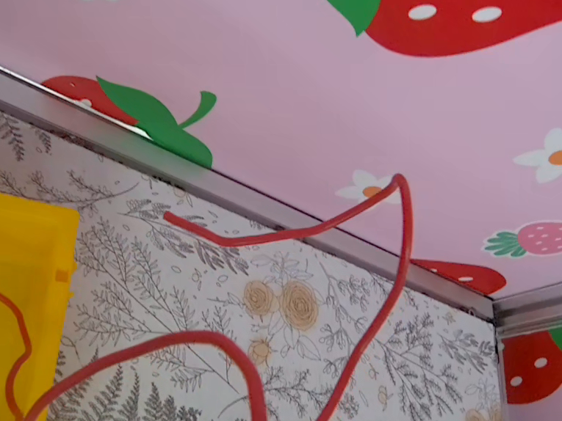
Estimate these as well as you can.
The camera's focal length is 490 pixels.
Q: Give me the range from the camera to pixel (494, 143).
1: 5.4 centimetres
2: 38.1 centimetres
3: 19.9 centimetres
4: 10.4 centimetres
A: 2
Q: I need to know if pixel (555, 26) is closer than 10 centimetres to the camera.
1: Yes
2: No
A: 2
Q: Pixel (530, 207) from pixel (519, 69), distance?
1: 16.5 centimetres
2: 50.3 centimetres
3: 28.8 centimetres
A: 1
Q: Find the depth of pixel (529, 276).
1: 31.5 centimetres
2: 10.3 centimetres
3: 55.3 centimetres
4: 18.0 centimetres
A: 3
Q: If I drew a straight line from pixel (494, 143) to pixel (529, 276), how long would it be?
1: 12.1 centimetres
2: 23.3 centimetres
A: 2
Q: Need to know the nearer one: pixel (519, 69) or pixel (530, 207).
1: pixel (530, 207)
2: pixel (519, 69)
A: 2
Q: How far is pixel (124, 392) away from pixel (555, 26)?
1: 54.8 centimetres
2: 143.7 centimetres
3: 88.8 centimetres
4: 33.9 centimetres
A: 4
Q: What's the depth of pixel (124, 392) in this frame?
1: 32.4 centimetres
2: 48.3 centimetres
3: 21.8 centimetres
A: 1
